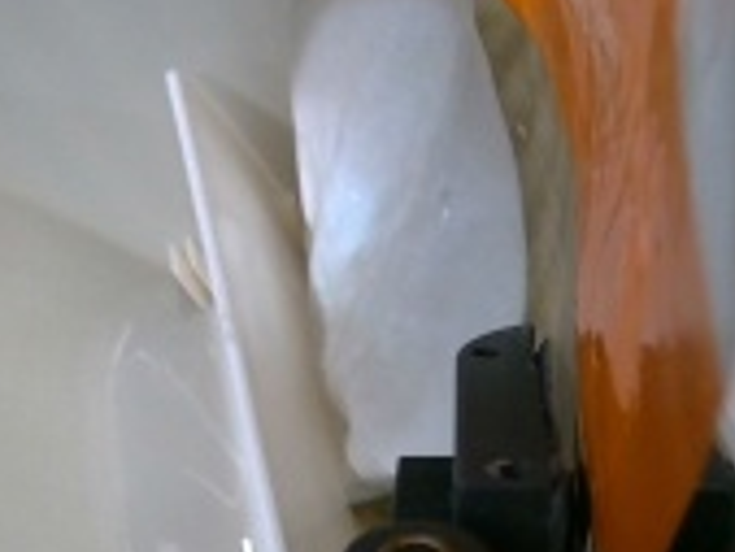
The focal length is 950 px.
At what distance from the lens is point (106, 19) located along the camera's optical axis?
17.4cm

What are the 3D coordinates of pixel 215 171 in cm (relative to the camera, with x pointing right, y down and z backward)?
(-2.7, -1.9, -17.7)

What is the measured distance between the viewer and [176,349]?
219 mm

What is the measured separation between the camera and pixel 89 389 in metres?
0.212

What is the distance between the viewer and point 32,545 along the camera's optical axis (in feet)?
0.569

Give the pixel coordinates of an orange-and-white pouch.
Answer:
(615,141)

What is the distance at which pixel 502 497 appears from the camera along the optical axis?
0.241 feet

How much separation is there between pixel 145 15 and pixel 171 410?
8.4 cm

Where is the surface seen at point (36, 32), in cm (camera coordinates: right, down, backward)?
(-5.7, -4.2, -17.3)

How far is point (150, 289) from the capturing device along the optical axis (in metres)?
0.222

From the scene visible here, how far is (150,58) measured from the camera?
18.2cm

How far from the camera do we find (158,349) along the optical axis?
0.721 feet
